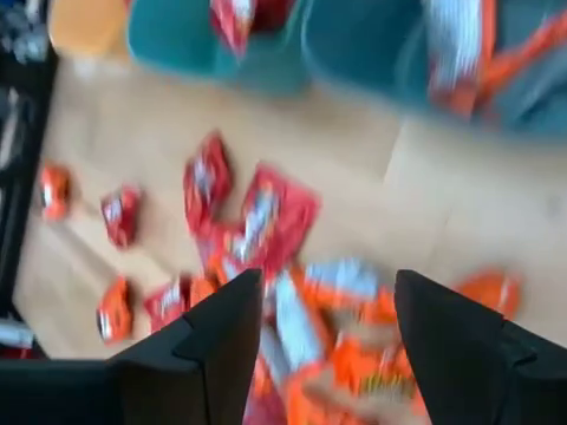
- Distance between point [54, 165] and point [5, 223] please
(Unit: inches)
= 7.1
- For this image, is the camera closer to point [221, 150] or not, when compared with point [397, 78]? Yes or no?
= no
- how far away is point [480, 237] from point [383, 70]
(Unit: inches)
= 4.4
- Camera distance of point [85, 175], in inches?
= 19.7
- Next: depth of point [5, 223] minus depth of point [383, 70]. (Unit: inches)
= 15.6
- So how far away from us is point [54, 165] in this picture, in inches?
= 21.0
